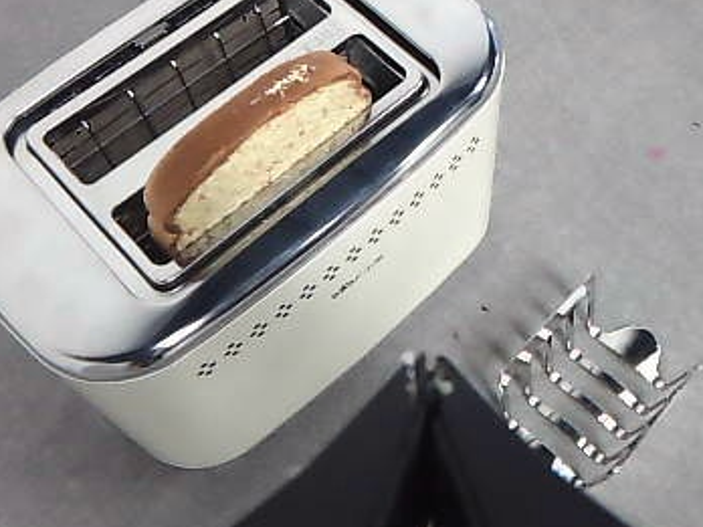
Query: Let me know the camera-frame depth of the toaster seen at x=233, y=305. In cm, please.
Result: 37.7 centimetres from the camera.
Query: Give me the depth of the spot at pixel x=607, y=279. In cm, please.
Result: Close to 55.4 centimetres.
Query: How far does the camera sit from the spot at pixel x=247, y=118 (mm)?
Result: Looks like 360 millimetres.
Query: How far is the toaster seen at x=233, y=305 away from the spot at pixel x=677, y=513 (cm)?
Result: Somewhere around 27.8 centimetres.
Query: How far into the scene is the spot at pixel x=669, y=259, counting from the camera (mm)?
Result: The spot at pixel x=669, y=259 sits about 556 millimetres away.
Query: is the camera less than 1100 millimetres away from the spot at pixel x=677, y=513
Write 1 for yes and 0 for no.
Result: 1
